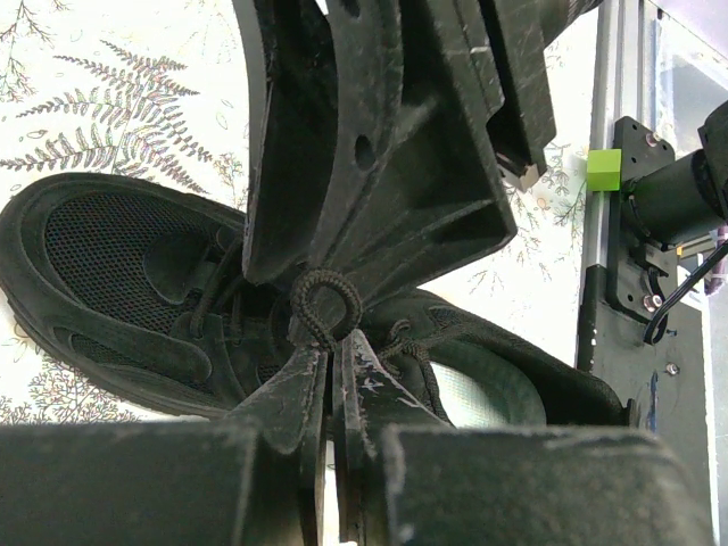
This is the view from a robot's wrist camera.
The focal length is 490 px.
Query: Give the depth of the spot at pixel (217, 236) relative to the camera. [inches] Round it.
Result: 8
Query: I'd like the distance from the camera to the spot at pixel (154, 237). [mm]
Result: 188
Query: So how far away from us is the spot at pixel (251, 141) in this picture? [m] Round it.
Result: 0.16
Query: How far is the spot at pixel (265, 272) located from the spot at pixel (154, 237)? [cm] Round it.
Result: 5
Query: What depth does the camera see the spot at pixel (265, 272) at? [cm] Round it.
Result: 18
